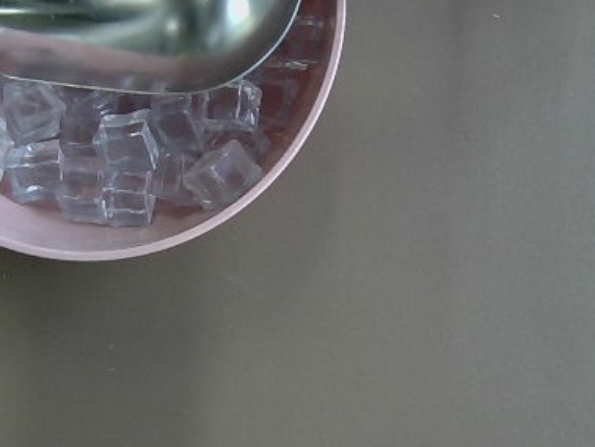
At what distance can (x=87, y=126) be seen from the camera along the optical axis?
1.059 ft

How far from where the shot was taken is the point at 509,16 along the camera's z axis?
382 millimetres

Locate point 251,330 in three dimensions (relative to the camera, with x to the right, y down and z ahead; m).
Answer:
(-0.024, 0.055, 0.373)

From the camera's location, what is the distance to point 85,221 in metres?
0.33

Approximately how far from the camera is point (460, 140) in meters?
0.38

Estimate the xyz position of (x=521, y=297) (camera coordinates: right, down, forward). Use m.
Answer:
(0.115, 0.038, 0.374)

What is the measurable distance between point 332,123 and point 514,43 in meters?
0.10

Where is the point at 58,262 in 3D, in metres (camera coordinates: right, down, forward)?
(-0.124, 0.020, 0.375)

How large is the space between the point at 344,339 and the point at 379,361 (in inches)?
0.83

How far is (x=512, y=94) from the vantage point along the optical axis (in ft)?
1.25

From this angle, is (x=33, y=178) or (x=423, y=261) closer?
(x=33, y=178)

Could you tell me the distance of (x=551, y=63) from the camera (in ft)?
1.25

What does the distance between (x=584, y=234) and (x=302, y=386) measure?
0.540ft

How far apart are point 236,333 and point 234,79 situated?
141 mm

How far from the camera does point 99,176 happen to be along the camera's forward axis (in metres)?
0.33

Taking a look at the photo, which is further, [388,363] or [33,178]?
[388,363]

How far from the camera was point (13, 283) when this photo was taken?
14.75 inches

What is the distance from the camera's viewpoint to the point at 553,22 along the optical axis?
38.2cm

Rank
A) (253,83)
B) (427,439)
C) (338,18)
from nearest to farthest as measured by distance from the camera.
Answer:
(338,18), (253,83), (427,439)

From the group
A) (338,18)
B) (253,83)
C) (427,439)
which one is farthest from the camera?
(427,439)

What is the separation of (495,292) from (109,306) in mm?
199

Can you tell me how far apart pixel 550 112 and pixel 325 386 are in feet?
0.60

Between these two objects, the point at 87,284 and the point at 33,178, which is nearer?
the point at 33,178
